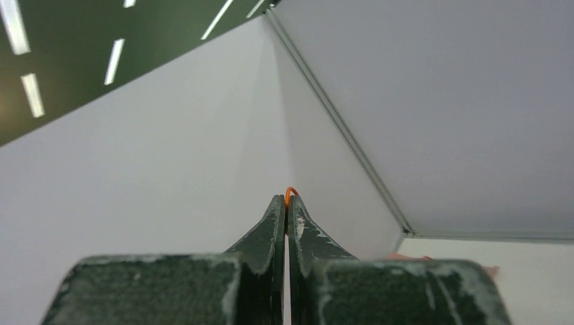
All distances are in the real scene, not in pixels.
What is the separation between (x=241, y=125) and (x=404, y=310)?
82.0cm

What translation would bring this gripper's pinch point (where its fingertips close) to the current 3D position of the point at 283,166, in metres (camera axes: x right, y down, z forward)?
(-0.021, -0.008, 0.734)

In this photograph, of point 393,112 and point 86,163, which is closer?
point 86,163

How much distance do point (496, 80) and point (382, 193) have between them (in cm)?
54.6

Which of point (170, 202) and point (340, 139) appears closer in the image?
point (170, 202)

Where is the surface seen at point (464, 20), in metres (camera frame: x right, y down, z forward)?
(0.388, -0.322, 0.653)

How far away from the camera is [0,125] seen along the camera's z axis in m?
2.178

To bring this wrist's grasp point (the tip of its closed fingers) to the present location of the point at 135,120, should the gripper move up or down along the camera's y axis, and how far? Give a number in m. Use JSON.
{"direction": "up", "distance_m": 0.117}

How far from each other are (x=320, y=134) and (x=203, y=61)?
43.1cm

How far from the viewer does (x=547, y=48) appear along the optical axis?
0.594m

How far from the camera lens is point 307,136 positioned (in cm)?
95.9

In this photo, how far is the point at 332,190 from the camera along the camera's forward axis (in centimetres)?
98.1

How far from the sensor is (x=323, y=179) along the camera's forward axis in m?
0.965

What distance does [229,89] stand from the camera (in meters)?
0.826

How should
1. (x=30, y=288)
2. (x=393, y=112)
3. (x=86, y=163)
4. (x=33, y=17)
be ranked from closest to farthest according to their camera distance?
(x=30, y=288), (x=86, y=163), (x=393, y=112), (x=33, y=17)

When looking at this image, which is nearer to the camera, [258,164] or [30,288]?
[30,288]

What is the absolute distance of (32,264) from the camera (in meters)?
0.529

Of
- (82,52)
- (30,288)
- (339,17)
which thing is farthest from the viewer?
(82,52)

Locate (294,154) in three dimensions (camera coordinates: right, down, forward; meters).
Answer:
(0.010, -0.027, 0.914)

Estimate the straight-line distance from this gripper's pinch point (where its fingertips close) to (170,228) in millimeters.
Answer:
605

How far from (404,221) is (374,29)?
0.721 meters

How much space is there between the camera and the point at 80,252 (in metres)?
0.569

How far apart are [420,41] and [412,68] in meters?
0.073

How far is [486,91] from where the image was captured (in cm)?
70.8

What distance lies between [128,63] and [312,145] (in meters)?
2.434

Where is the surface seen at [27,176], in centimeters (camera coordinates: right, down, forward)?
(-49.8, 2.4, 54.7)

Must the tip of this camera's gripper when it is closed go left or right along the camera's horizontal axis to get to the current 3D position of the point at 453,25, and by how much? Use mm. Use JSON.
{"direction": "right", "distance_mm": 376}
